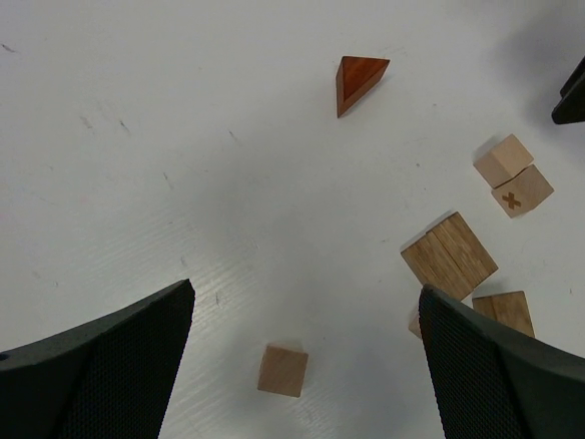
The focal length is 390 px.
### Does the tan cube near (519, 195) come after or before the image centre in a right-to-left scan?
before

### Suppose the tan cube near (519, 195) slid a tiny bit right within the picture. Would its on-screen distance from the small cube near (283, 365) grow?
yes

